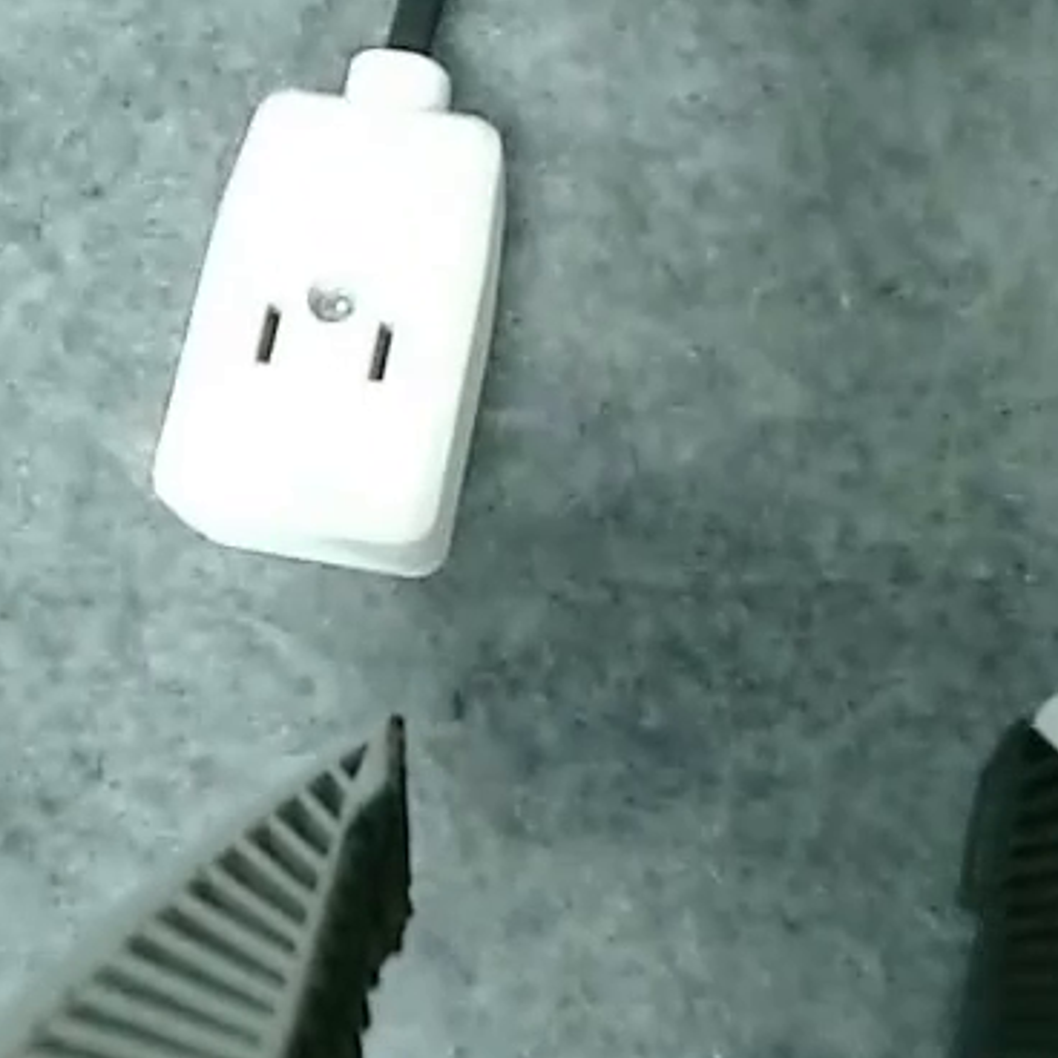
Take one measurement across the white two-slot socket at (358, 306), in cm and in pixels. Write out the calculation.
Actual size ≈ 3.1 cm
Endpoints: (203, 273), (490, 335)
Size in pixels = √((490 - 203)² + (335 - 273)²) = 294 px
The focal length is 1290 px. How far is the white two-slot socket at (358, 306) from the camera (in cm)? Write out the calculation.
Distance from the camera = focal length · actual size / size in pixels = 1290 · 3.1 / 294 = 13.6 cm
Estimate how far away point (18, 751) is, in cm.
15.5
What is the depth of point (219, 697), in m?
0.154
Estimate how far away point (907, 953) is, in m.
0.149
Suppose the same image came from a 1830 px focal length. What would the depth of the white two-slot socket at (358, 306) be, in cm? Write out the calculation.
Distance from the camera = focal length · actual size / size in pixels = 1830 · 3.1 / 294 = 19.3 cm
